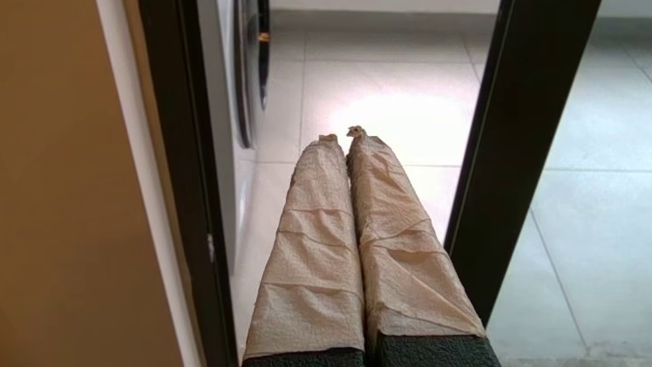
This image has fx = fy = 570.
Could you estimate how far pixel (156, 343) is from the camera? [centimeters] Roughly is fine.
76 cm

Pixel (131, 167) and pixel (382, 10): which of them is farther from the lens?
pixel (382, 10)

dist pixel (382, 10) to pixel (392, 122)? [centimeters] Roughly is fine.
72 cm

